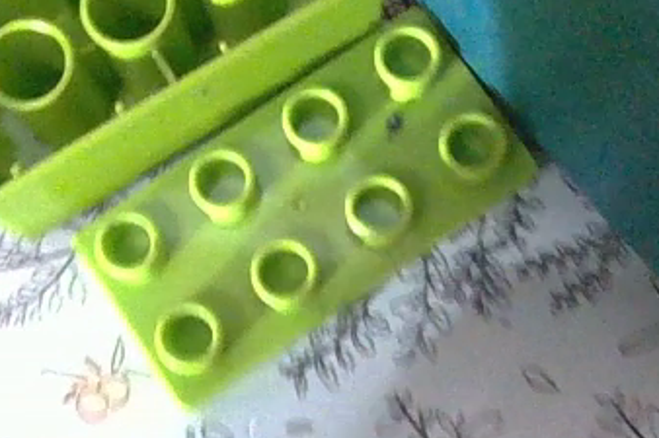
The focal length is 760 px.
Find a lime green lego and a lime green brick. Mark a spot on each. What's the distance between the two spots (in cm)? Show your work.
Lime green lego: pixel (78, 57), depth ~ 10.5 cm
Lime green brick: pixel (281, 219), depth ~ 11.0 cm
Gap in the image plane ~ 3.5 cm
Depth gap = 11.0 - 10.5 = 0.5 cm
Total distance = sqrt(gap in the image plane**2 + depth gap**2) = sqrt(3.5**2 + 0.5**2) = 3.5 cm
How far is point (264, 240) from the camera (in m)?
0.110
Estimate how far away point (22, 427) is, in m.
0.119
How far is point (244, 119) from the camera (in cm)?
11.2
